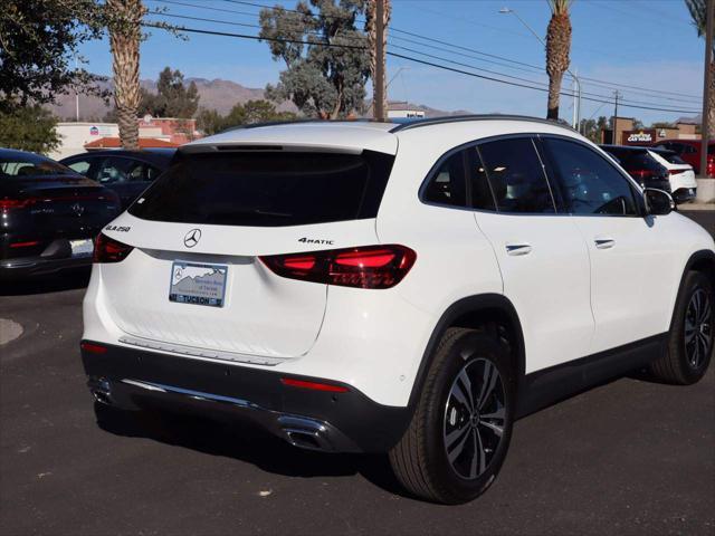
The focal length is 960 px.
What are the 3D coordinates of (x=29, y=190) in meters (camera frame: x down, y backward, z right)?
(-0.79, -9.66, -3.32)

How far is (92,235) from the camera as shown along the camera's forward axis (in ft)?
32.9

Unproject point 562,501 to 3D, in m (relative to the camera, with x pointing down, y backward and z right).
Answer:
(1.11, -4.52, 0.97)

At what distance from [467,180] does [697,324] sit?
275 cm

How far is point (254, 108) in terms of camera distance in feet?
261

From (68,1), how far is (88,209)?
2.10 m

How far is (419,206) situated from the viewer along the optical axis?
427 centimetres

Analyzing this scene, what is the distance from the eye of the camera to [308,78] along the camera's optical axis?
64562 mm

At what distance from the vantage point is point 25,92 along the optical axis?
37.7ft

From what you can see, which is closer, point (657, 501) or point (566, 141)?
point (657, 501)

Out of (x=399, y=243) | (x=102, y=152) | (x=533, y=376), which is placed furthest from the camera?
(x=102, y=152)

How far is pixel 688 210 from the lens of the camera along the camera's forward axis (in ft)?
87.4

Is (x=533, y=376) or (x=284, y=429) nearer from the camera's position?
(x=284, y=429)

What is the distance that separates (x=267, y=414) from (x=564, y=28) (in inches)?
1342

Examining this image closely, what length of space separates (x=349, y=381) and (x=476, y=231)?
3.44 feet

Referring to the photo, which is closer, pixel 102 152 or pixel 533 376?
pixel 533 376

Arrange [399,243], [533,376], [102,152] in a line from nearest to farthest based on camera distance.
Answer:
[399,243]
[533,376]
[102,152]

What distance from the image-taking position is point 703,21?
46.5 meters

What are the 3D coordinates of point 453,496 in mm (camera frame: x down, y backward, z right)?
(1049, -4387, 439)

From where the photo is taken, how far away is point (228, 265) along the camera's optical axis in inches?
165

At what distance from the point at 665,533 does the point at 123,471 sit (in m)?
2.70

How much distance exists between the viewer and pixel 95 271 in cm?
478

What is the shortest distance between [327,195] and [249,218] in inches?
14.5
